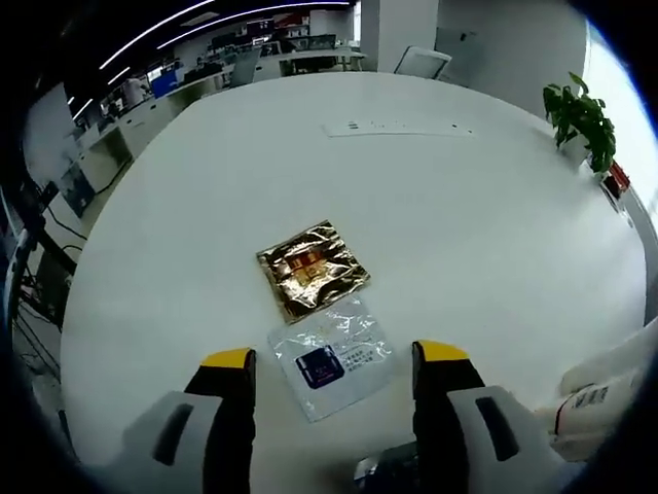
Operator: Farther one, the surface at <192, 330> or the surface at <198, 109>?
1) the surface at <198, 109> 2) the surface at <192, 330>
Robot: 1
Operator: Which of the two, the surface at <219, 223> or the surface at <318, 64>, is further from the camera?
1) the surface at <219, 223> 2) the surface at <318, 64>
Robot: 2
Operator: For this photo, is the surface at <261, 280> or the surface at <300, 93> closer to the camera?
1) the surface at <261, 280> 2) the surface at <300, 93>
Robot: 1
Operator: Estimate the true distance between the surface at <318, 64> and the surface at <219, 223>.
1) 125 inches 2) 206 inches 3) 339 inches 4) 76 inches
Robot: 1
Operator: What depth would a depth sensor at the camera report for the surface at <450, 343>?
1) 2 inches 2) 5 inches
Robot: 2
Operator: What is the distance between the surface at <198, 109> and the surface at <192, 330>, measured point to point?
1) 17 inches 2) 26 inches
Robot: 2
